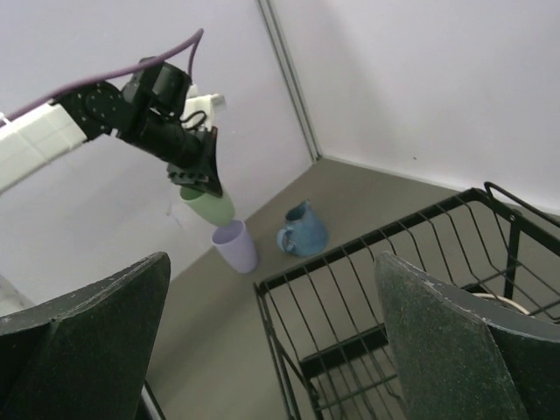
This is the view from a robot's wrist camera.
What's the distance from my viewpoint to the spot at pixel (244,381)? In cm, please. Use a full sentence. In this image, the depth of the spot at pixel (244,381) is roughly 56.1 cm.
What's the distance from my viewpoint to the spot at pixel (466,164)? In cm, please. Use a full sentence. In this image, the depth of the spot at pixel (466,164) is roughly 71.1 cm.
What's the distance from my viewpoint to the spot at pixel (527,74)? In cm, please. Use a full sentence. In this image, the depth of the spot at pixel (527,74) is roughly 53.3 cm.
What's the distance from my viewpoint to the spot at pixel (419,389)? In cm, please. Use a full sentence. In this image, the depth of the spot at pixel (419,389) is roughly 10.3 cm.
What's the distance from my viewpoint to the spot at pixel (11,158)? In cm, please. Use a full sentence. In this image, the depth of the spot at pixel (11,158) is roughly 36.7 cm.
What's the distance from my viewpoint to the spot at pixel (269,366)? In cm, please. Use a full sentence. In this image, the depth of the spot at pixel (269,366) is roughly 56.7 cm.
